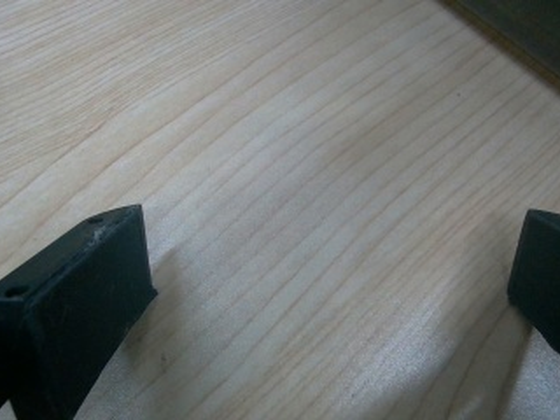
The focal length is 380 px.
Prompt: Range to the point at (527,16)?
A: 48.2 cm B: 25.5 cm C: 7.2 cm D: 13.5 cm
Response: D: 13.5 cm

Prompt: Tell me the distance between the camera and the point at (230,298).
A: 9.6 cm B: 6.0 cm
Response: A: 9.6 cm

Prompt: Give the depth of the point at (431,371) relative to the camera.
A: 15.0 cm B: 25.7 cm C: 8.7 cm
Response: C: 8.7 cm

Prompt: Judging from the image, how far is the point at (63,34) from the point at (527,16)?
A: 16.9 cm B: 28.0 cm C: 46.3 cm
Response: A: 16.9 cm

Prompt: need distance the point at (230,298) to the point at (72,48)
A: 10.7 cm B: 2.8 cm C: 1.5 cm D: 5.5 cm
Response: A: 10.7 cm

